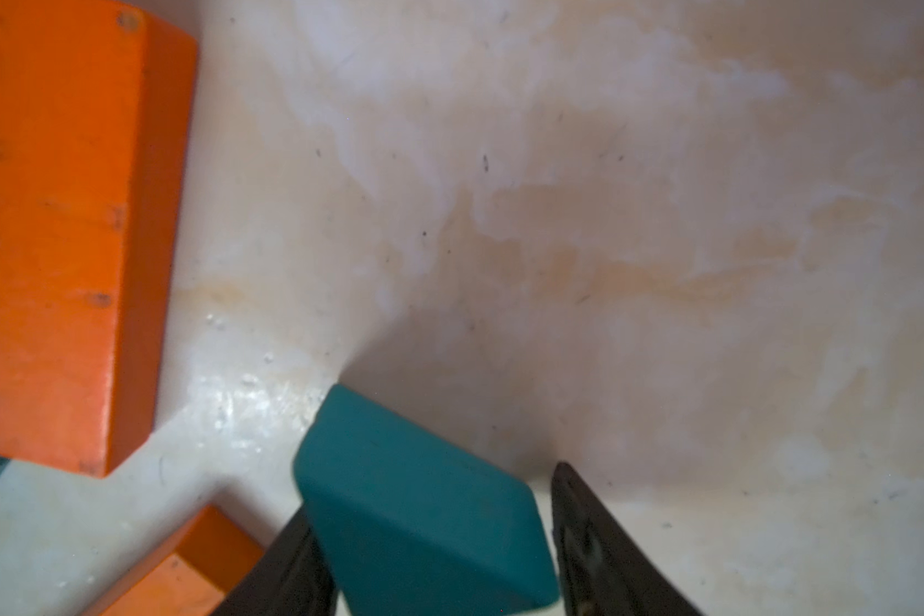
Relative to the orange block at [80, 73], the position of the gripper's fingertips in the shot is lower.
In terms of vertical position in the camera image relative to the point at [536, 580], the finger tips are further up.
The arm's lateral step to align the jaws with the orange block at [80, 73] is 6.5 cm to the left.
